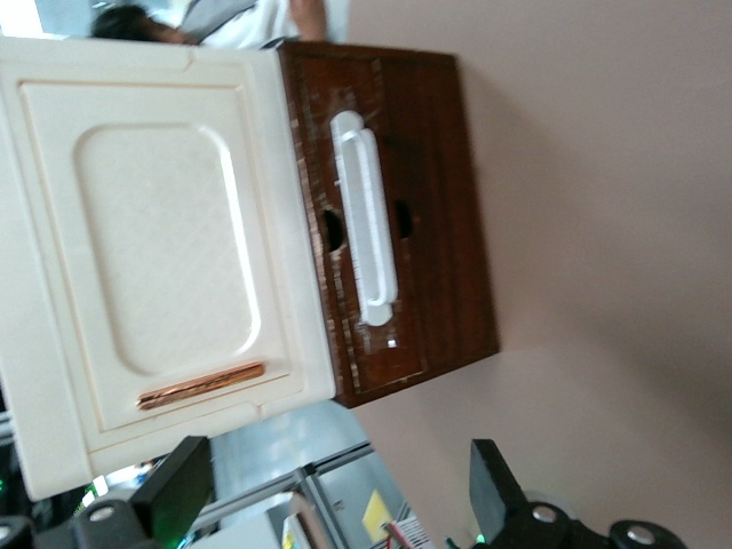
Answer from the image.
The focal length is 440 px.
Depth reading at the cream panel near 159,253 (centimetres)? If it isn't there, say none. Approximately 36.0cm.
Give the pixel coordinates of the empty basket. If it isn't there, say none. none
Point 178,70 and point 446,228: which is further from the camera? Point 446,228.
